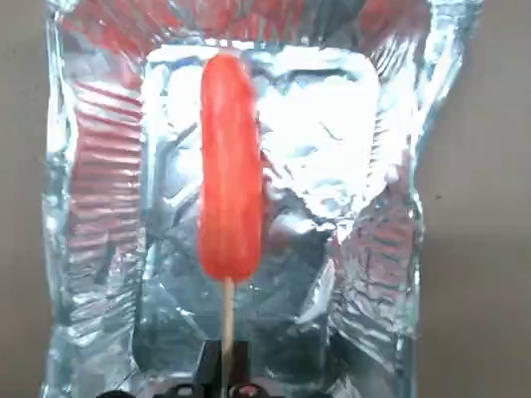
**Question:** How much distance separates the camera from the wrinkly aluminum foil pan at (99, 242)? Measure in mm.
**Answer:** Approximately 164 millimeters

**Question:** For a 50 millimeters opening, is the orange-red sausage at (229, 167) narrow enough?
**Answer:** Yes

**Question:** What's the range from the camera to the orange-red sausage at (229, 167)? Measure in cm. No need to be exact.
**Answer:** Approximately 16 centimeters

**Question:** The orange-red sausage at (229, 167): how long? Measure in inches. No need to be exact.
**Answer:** Approximately 4 inches

